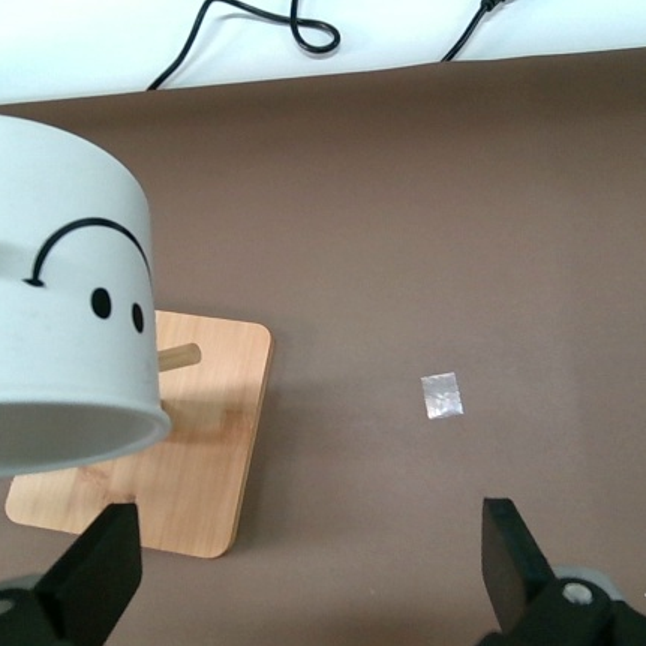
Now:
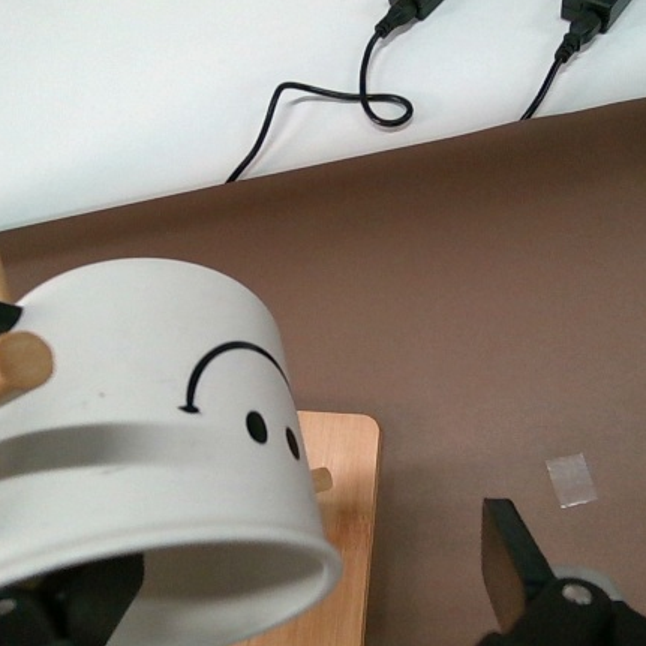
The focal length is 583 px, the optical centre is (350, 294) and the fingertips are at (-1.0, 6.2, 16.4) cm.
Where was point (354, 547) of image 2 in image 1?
[235, 443]
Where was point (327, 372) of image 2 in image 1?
[228, 282]
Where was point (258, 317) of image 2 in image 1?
[127, 196]
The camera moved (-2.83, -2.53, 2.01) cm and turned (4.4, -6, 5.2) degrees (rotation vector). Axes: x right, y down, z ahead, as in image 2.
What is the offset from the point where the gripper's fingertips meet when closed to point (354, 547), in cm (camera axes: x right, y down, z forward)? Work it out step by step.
Same point in image 1: (235, 443)
Lens distortion: small
With the camera's turn undone = (235, 443) rotated by (-4.4, 6, -5.2) degrees = (311, 497)
Disparity in y = 497 - 547 = -50 px
Pixels from centre = 497 - 294 = 203 px
Depth = (focal length × move down - pixels from centre × move ahead) / disparity = (583 × (-2.53) - 203 × 2.01) / (-50) = (-1474.99 - 408.03) / (-50) = -1883.02 / (-50) = 37.7 cm
Right of the camera ≈ 0.2 cm
Down from the camera ≈ 16.5 cm
From the fingertips = (right, down, depth) - fingertips = (0.2, 16.5, 37.7) - (-1.0, 6.2, 16.4) = (1.2, 10.3, 21.3) cm
Between the fingers? no
